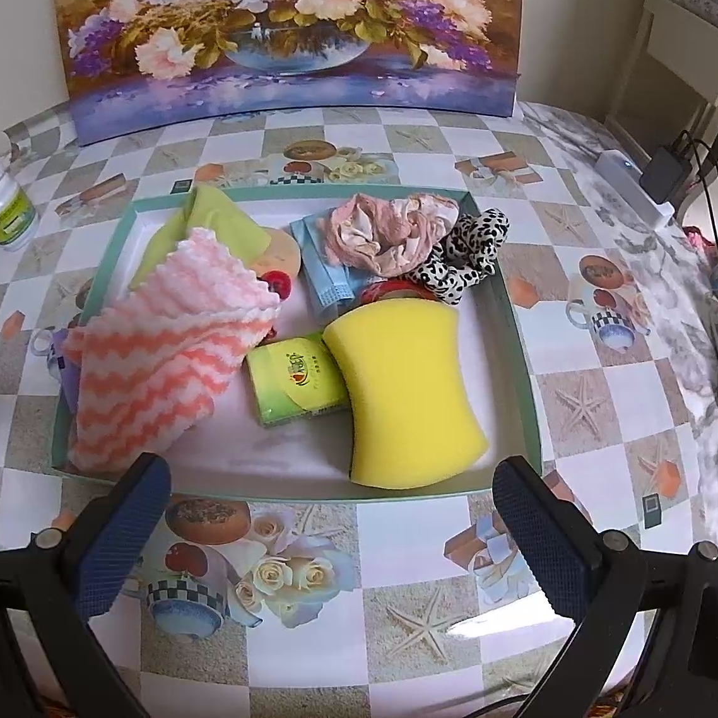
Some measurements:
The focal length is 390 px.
| the yellow sponge at (417, 434) compared to the teal-rimmed box at (494, 309), nearer | yellow sponge |
| the yellow sponge at (417, 434) end-to-end length (centimetres) | 10 |
